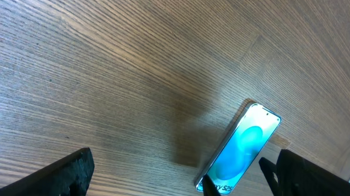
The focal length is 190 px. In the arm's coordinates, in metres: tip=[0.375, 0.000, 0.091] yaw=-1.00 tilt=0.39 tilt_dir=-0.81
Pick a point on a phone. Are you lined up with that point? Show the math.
Phone: at (246, 152)
Where the gripper would land: (146, 87)
Gap right in the picture ≈ 0.134 m
Gap up in the picture ≈ -0.116 m
Picture right, in the arm's axes = (cos(yaw), sin(yaw)) = (cos(-1.00), sin(-1.00)) = (0.540, -0.841)
Picture up, in the arm's axes = (-sin(yaw), cos(yaw)) = (0.841, 0.540)
Move = gap right * picture right + gap up * picture up = 0.134 * (0.540, -0.841) + (-0.116) * (0.841, 0.540) = (-0.025, -0.175) m
New position = tip + move = (0.375, 0.000) + (-0.025, -0.175) = (0.350, -0.175) m
Distance to move = sqrt((-0.025)^2 + (-0.175)^2) = 0.177 m
Lined up (within 0.02 m)? 0.177 >= 0.02, so no
